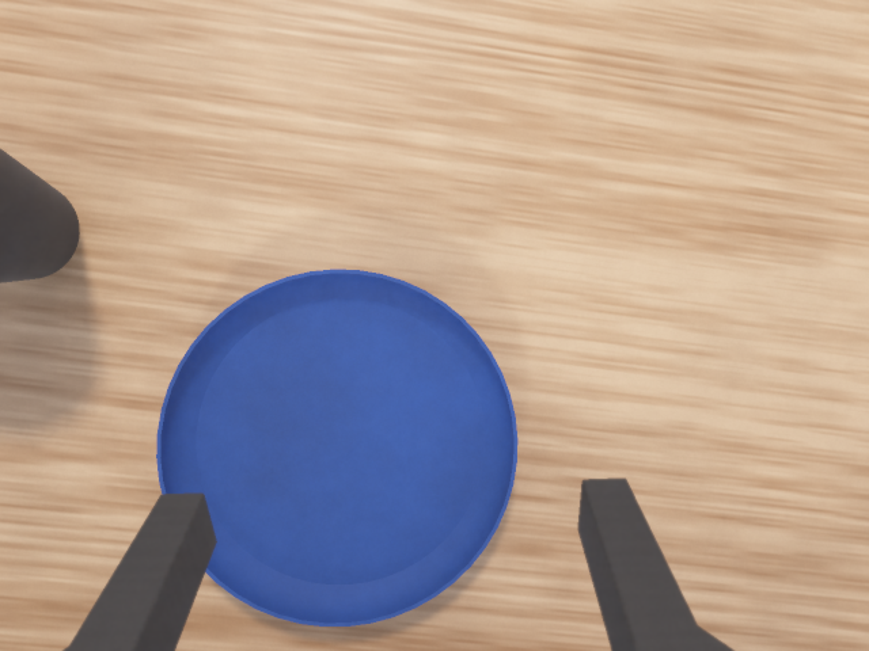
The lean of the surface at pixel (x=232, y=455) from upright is 90°.
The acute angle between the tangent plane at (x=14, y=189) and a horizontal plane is 83°.
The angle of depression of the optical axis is 86°.
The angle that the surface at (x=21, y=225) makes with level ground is 83°.
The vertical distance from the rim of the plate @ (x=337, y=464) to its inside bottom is 1.5 centimetres.
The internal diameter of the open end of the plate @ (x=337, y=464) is 14.8 centimetres.
